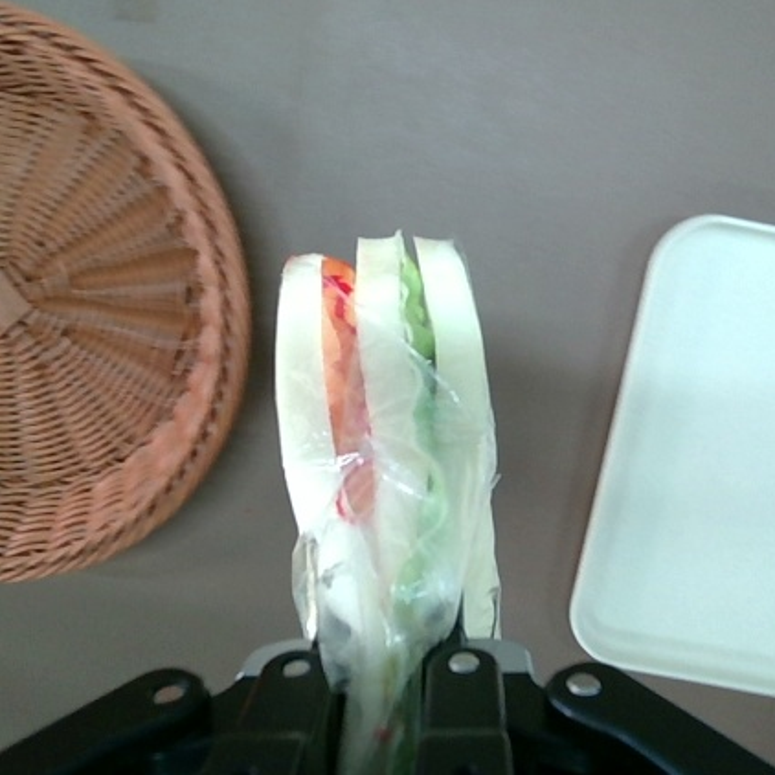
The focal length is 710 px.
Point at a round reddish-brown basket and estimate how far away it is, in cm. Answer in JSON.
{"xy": [54, 311], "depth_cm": 39.2}
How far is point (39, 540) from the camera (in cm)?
38.0
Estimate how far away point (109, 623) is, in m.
0.435
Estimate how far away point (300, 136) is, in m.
0.386
